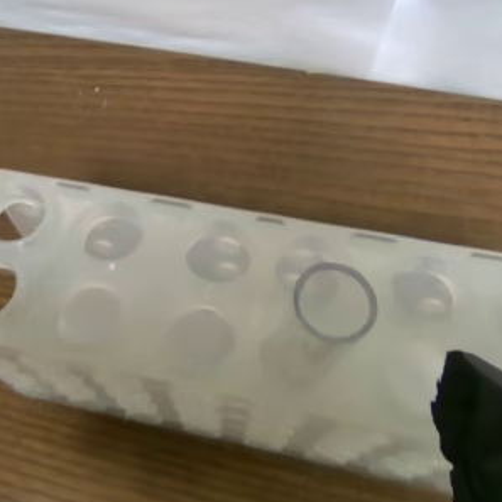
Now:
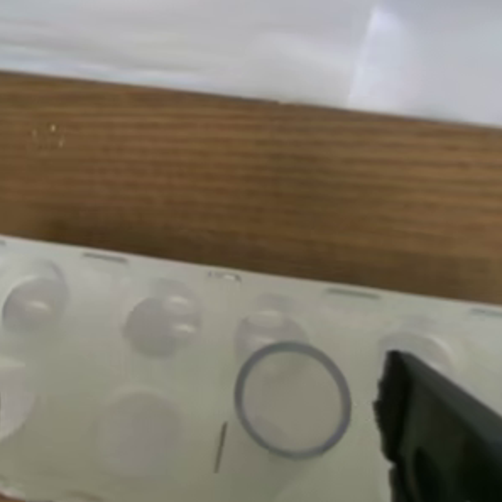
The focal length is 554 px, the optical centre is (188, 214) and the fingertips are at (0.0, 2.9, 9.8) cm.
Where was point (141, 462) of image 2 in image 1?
[203, 361]
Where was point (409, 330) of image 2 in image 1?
[420, 269]
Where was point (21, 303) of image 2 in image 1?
[91, 240]
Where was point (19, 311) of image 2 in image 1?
[90, 247]
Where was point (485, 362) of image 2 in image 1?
[479, 295]
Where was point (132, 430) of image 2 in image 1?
[196, 337]
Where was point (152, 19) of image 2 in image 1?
out of view
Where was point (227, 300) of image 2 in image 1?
[271, 240]
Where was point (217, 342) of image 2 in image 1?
[262, 273]
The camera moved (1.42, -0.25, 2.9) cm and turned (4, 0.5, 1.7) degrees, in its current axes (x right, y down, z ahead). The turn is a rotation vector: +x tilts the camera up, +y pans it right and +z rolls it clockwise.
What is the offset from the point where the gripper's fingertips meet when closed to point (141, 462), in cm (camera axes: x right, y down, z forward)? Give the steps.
Same point in image 1: (203, 361)
Lens distortion: small
Corrected for the turn = (203, 361) rotated by (-4, -0.5, -1.7) degrees = (203, 403)
Disparity in x = 203 - 141 = 62 px
Pixels from centre = 203 - 188 = 15 px
Depth = (focal length * move right - pixels from centre * move ahead) / disparity = (554 * 1.42 - 15 * 2.9) / 62 = (786.68 - 43.5) / 62 = 743.18 / 62 = 12.0 cm
Right of the camera = (x - centre x) * depth / focal length = (141 - 188) * 12.0 / 554 = -1.0 cm
Down from the camera = (y - centre y) * depth / focal length = (462 - 214) * 12.0 / 554 = 5.4 cm
From the fingertips = (right, down, depth) - fingertips = (-1.0, 5.4, 12.0) - (0.0, 2.9, 9.8) = (-1.0, 2.5, 2.2) cm
Between the fingers? no
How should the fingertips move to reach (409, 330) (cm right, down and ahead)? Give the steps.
Same point in image 1: (420, 269)
Lens distortion: small
Corrected for the turn = (420, 269) rotated by (-4, -0.5, -1.7) degrees = (419, 301)
Disparity in y = 301 - 330 = -29 px
Pixels from centre = 301 - 214 = 87 px
Depth = (focal length * move down - pixels from centre * move ahead) / disparity = (554 * (-0.25) - 87 * 2.9) / (-29) = (-138.5 - 252.3) / (-29) = -390.8 / (-29) = 13.5 cm
Right of the camera = (x - centre x) * depth / focal length = (409 - 188) * 13.5 / 554 = 5.4 cm
Down from the camera = (y - centre y) * depth / focal length = (330 - 214) * 13.5 / 554 = 2.8 cm
From the fingertips = (right, down, depth) - fingertips = (5.4, 2.8, 13.5) - (0.0, 2.9, 9.8) = (5.4, -0.1, 3.7) cm
Between the fingers? no
